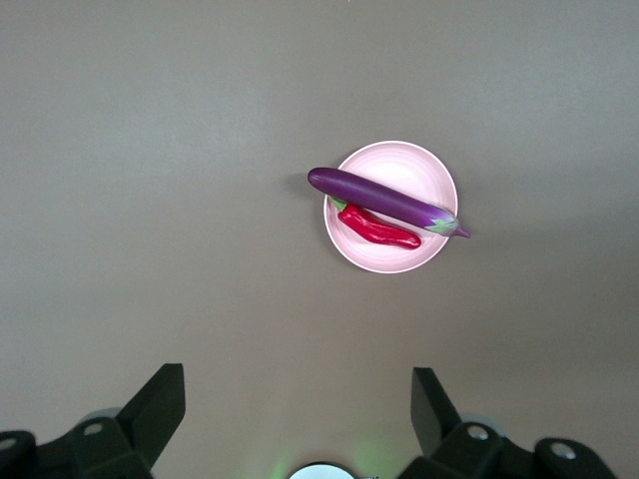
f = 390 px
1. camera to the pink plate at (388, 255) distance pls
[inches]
About 23.8 in.
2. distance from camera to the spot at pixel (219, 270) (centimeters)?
About 62.9 cm.
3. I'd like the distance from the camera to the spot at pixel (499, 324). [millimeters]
About 638 mm.
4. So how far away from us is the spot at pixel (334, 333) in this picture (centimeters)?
About 64.9 cm.
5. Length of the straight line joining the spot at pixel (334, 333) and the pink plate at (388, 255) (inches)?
About 6.4 in.
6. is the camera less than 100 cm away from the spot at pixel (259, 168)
Yes.
